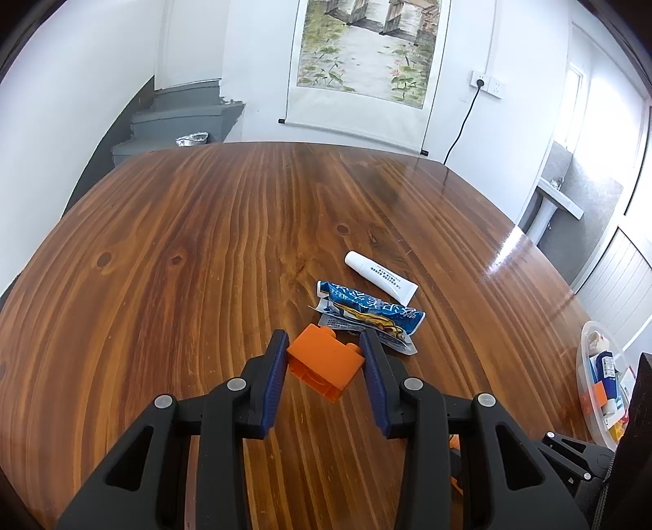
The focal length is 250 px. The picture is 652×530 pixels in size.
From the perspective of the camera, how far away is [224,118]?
3.630 feet

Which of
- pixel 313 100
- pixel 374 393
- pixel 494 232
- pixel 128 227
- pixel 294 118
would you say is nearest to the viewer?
pixel 374 393

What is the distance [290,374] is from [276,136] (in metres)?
1.384

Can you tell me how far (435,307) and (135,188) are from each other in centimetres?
52.0

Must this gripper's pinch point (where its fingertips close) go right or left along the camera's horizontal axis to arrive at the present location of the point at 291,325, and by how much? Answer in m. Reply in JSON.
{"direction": "left", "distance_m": 0.025}

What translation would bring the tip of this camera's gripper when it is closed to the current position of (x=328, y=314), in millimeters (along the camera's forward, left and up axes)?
(76, -6, 0)

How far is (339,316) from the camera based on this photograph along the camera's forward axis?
199 millimetres

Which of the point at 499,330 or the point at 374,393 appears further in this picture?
the point at 499,330

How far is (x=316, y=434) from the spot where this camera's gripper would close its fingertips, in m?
0.074

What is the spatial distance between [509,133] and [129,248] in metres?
1.435

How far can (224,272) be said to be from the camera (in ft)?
0.783

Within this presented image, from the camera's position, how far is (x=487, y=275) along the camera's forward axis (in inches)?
11.52

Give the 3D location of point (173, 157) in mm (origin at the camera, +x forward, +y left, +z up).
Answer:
(483, 359, 279)

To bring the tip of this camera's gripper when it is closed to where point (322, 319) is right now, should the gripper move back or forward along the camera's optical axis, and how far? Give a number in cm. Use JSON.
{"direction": "forward", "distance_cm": 7.7}

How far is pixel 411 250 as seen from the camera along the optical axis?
0.307m

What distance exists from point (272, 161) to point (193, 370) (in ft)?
1.456

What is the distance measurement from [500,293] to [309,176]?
36.9cm

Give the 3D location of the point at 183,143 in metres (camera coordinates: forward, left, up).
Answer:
(1.054, 0.735, 0.685)

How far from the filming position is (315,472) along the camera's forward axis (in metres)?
0.122

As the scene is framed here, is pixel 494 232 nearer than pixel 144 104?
Yes

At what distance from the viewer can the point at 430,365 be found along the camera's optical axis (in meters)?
0.189

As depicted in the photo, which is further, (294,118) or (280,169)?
(294,118)

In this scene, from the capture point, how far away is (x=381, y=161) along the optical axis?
57.4 cm

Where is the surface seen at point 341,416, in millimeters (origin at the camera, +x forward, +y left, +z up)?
(154, -14, -100)

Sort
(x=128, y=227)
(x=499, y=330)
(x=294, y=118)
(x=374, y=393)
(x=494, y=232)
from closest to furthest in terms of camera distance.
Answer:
(x=374, y=393) < (x=499, y=330) < (x=128, y=227) < (x=494, y=232) < (x=294, y=118)

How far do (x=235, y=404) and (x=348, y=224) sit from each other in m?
0.287

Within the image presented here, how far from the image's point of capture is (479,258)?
1.051ft
